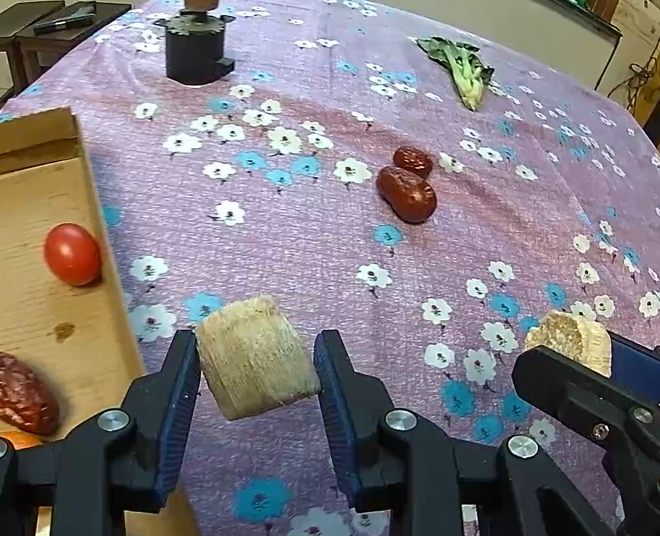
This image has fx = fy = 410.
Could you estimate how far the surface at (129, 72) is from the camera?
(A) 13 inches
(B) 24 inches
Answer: A
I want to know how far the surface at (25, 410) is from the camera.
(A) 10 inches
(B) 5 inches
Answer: B
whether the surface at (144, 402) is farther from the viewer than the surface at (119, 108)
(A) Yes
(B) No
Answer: B
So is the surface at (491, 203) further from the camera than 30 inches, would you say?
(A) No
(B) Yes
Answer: A
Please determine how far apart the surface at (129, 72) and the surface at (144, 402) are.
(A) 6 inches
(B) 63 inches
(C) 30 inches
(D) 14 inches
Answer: D
